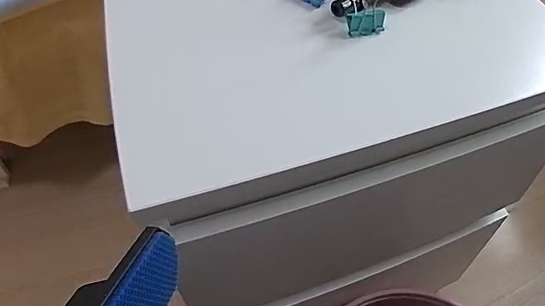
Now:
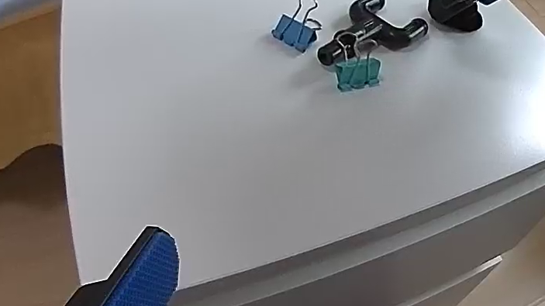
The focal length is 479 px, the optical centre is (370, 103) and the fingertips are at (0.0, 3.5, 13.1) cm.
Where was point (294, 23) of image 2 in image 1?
out of view
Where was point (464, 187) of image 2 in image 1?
[461, 115]
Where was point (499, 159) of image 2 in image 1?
[495, 95]
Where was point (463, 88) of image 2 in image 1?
[460, 36]
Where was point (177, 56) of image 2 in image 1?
[208, 14]
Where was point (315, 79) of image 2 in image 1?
[328, 28]
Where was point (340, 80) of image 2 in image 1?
[350, 27]
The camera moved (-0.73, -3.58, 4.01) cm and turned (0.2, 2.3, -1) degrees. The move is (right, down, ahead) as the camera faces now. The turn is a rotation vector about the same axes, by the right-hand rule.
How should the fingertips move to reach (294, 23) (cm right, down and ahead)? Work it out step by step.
Same point in image 1: out of view, so can't triangulate
Estimated depth: about 29.4 cm
Right of the camera: about -4.8 cm
Down from the camera: about -5.0 cm
Offset = (right, down, depth) - fingertips = (-4.8, -5.0, 29.4) - (0.0, 3.5, 13.1) = (-4.8, -8.5, 16.3) cm
Is that point where the fingertips would close? no
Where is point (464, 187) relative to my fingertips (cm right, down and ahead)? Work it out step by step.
Same point in image 1: (461, 115)
Lens distortion: small
With the camera's turn undone = (461, 115) rotated by (-0.2, -2.3, 1) degrees = (441, 118)
Parallax in y = 118 - 187 = -69 px
Pixels from centre = 118 - 103 = 15 px
Depth = (focal length * move down - pixels from centre * move ahead) / parallax = (479 * (-3.58) - 15 * 4.01) / (-69) = (-1714.82 - 60.15) / (-69) = -1774.97 / (-69) = 25.7 cm
Right of the camera: about 5.2 cm
Down from the camera: about 4.6 cm
Offset = (right, down, depth) - fingertips = (5.2, 4.6, 25.7) - (0.0, 3.5, 13.1) = (5.2, 1.1, 12.6) cm
Is that point where the fingertips would close? no
